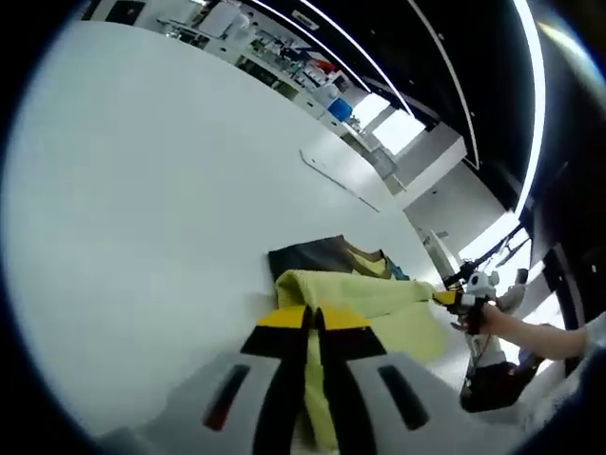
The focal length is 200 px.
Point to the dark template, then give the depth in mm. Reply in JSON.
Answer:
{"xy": [317, 256], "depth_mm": 204}

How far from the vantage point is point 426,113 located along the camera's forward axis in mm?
4027

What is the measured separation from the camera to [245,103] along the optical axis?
0.382 m

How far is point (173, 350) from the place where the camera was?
0.253ft

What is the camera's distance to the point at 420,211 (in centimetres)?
466.8

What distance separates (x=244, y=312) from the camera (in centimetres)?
12.5

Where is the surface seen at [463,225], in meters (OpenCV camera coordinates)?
(3.895, -0.027, 3.721)

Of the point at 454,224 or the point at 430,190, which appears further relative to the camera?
the point at 430,190

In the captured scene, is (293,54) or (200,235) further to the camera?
(293,54)

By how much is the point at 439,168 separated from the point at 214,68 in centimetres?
478.8

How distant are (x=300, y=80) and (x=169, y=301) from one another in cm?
616.2

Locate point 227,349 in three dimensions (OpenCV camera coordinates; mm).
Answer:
(-46, 74, 99)

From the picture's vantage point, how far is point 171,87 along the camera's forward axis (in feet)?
0.716

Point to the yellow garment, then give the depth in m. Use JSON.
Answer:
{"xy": [379, 304], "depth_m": 0.210}

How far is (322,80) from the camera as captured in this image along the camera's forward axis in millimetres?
5178

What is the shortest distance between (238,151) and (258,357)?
0.241 m

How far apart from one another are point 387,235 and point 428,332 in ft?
0.852

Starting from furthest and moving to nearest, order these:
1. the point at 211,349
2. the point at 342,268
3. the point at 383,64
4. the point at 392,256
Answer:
the point at 383,64 → the point at 392,256 → the point at 342,268 → the point at 211,349

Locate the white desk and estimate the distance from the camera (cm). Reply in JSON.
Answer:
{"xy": [160, 219], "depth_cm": 11.8}

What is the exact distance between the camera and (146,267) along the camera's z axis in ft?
0.307
